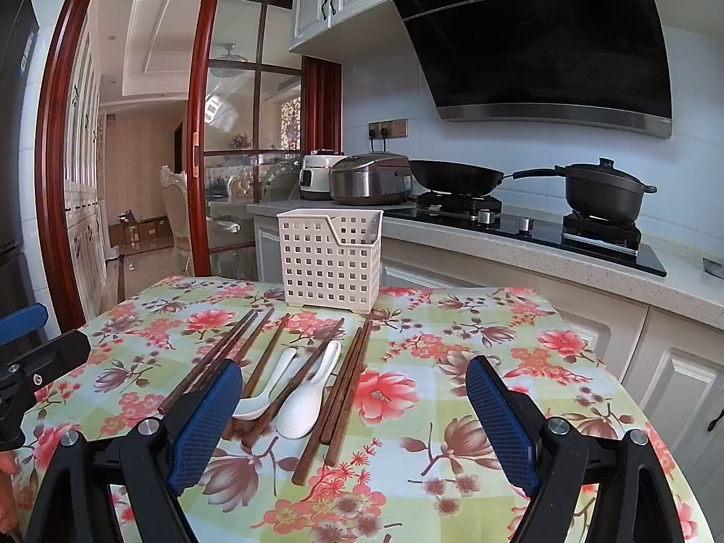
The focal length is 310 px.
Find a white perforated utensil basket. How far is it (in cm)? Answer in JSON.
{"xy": [328, 248], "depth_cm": 44.6}
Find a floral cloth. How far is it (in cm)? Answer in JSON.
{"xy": [416, 515], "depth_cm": 16.3}
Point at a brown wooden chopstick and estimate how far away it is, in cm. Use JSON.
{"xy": [303, 467], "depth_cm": 20.5}
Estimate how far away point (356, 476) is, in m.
0.20
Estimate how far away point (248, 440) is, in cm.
22.6
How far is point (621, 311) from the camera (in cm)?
39.8
